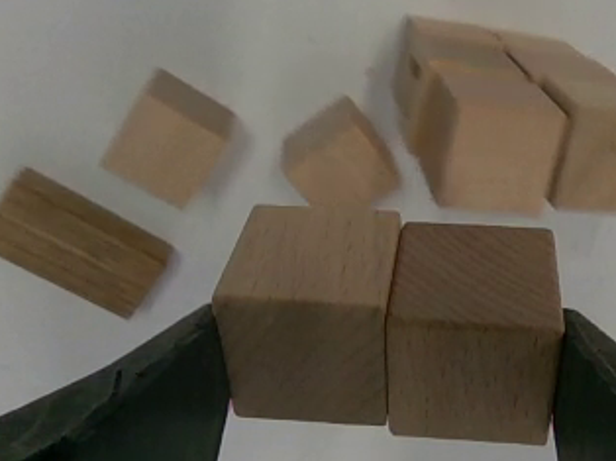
If the fingers spread to 2 inches, is the plain cube near column 473, row 307 too wide for them? (Y/N)
N
To be centred horizontally in the shot, must the plain cube near column 473, row 307 move to the right or to the left?
Left
Is it left or right that the wood block near column 51, row 230 needs to move in order to be horizontally centred in the image?
Right
